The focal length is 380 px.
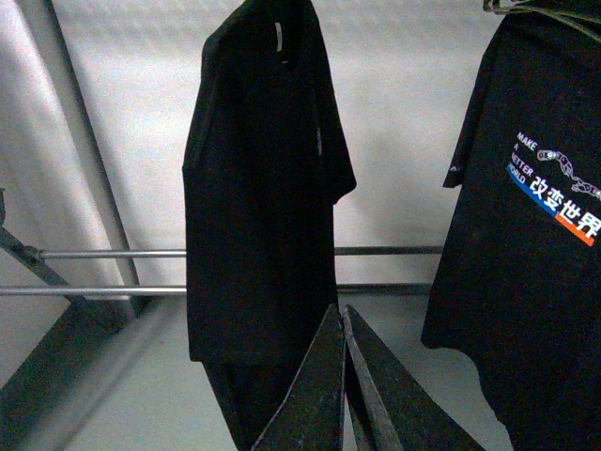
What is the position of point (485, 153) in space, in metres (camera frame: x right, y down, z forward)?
(0.336, -0.139, 0.675)

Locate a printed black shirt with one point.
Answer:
(534, 282)

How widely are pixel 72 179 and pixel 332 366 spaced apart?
153.7cm

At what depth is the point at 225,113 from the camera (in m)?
0.244

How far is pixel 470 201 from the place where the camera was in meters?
0.720

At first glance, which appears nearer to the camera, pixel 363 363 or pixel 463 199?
pixel 363 363

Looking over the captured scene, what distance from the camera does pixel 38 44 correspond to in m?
1.122

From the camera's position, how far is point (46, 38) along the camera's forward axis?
1153mm

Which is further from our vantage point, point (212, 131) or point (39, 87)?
point (39, 87)

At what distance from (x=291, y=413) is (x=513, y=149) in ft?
2.318

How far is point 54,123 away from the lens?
4.075 feet

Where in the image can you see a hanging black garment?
(263, 188)

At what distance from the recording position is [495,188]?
687 mm

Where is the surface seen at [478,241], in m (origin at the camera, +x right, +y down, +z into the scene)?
(0.354, 0.022, 0.741)

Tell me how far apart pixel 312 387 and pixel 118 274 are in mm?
1665

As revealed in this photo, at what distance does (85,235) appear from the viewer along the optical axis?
4.818 feet

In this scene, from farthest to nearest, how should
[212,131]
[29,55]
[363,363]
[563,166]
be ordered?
[29,55]
[563,166]
[212,131]
[363,363]

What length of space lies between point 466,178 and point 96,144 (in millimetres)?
1285

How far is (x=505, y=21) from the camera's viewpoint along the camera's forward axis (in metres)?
0.603
